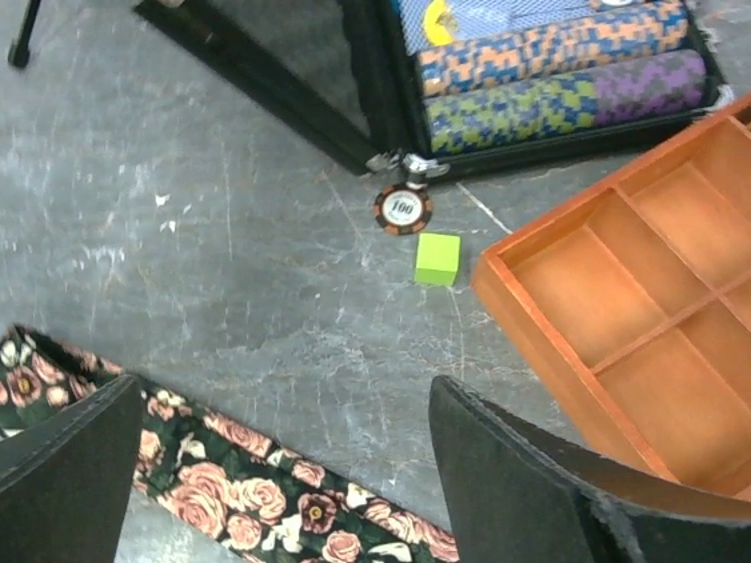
If I poke the wooden compartment tray at <668, 296> on its right side, will it slide toward the centre of the photo?
Answer: Yes
Which side of the gripper, from the camera's view, would a correct description put the chip at <404, 206> on, left or right?
Answer: Right
